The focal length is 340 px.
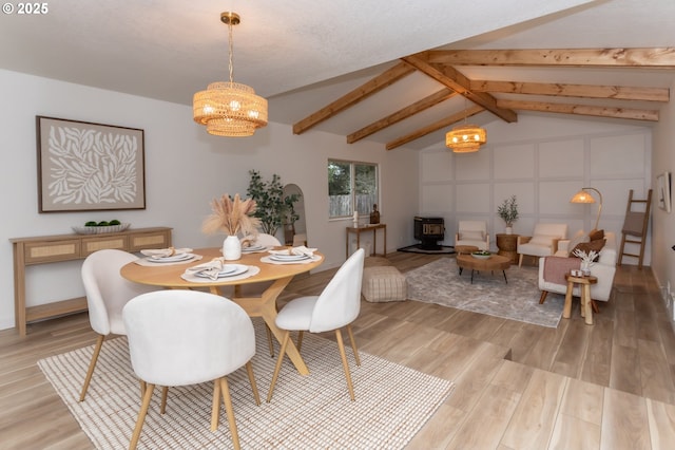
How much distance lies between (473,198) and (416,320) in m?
5.58

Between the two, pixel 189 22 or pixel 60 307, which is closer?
pixel 189 22

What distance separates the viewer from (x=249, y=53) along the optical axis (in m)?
3.08

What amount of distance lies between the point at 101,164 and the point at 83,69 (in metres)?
0.99

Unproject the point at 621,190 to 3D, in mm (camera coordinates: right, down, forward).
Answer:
(5416, -653, 6449)

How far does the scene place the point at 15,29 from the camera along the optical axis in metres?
2.54

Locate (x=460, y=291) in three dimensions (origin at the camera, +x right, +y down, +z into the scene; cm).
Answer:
(170, 91, 468)

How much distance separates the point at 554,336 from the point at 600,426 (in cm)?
144

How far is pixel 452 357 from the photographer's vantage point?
8.81 feet

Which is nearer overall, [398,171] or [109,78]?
[109,78]

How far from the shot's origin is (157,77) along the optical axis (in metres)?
3.54

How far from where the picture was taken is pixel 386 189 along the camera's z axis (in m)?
7.90

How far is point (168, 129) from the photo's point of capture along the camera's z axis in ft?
14.1

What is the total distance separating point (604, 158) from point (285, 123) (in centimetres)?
617

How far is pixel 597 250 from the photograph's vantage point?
3.80 m

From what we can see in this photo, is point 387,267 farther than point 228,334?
Yes

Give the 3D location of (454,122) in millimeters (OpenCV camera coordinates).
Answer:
(2476, -2185, 7191)

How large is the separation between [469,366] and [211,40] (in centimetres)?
331

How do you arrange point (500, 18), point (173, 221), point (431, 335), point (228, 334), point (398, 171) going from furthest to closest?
point (398, 171), point (173, 221), point (431, 335), point (500, 18), point (228, 334)

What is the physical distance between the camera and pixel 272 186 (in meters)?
5.39

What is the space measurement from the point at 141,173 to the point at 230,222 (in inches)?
94.0

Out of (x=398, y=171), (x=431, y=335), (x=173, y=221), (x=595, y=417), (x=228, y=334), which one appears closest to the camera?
(x=228, y=334)

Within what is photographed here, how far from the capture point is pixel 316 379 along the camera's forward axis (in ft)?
7.73
